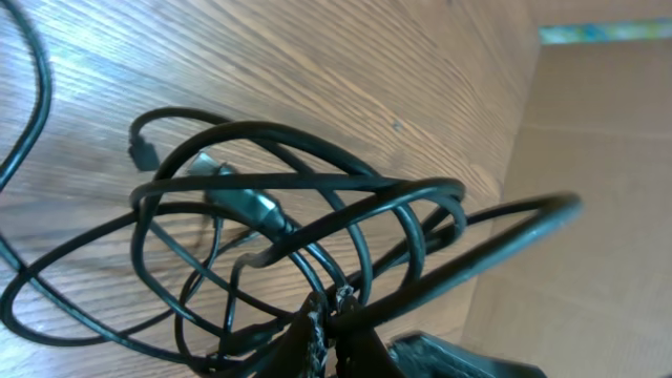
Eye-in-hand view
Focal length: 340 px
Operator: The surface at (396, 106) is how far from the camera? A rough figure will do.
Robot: about 44 cm
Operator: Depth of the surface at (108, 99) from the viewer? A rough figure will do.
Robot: about 21 cm
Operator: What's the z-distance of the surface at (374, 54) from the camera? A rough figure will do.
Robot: about 39 cm
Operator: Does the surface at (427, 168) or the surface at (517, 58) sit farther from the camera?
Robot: the surface at (517, 58)
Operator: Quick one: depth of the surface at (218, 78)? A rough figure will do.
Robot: about 26 cm
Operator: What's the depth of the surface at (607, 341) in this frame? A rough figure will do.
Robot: about 70 cm
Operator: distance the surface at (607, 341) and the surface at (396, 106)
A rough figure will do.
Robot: about 69 cm
